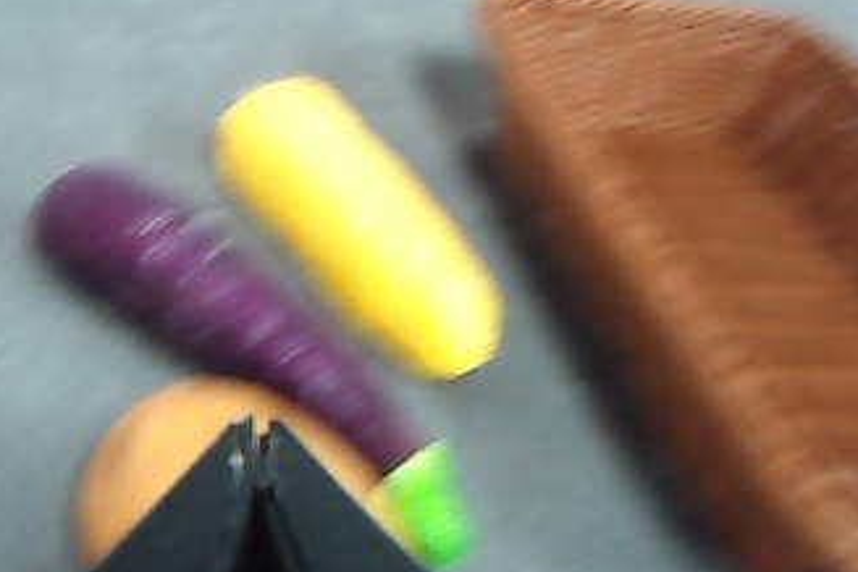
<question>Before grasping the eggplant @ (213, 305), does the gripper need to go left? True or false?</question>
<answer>true</answer>
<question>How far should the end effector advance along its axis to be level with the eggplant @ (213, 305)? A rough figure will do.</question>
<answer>about 0.20 m</answer>
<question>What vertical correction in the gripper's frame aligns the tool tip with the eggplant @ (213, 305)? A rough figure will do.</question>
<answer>down: 0.07 m</answer>
